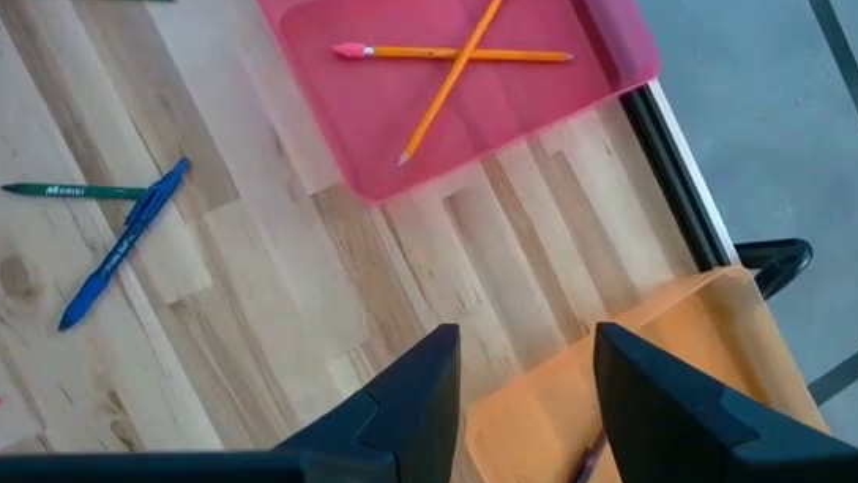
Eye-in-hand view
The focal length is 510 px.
1. Does the blue pen @ (149, 207) appear on the left or right relative to the tool tip?
Left
2. What three-part shift, in the hand's frame, reaches the dark pen @ (590, 458)? A rough figure will do.
Right: 75 millimeters; down: 248 millimeters; forward: 241 millimeters
3. how far r the fingers from the green pen @ (32, 190)
A rough figure will do.
~403 millimeters
4. Is the orange pencil @ (410, 150) to your left, gripper-wise? Return a boolean.
True
5. Say the depth of the orange pencil @ (410, 150). A rough figure will do.
~396 millimeters
